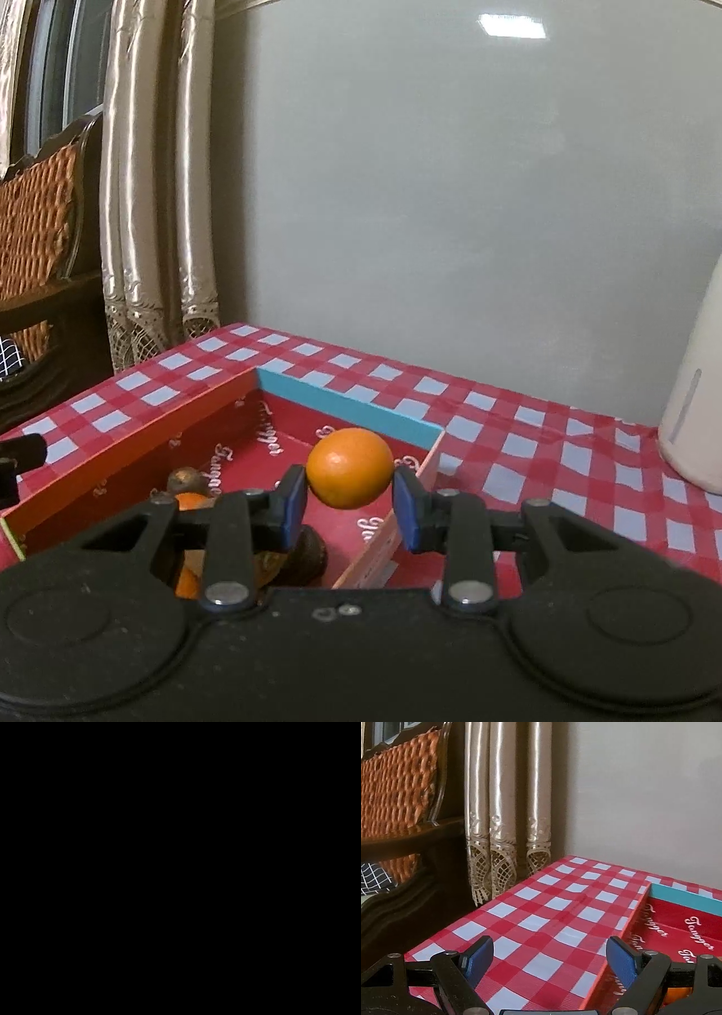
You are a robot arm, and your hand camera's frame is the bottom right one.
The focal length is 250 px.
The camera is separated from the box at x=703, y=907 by 279 mm.
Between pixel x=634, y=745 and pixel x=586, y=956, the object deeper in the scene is pixel x=634, y=745.
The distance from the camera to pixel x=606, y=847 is 596 mm.
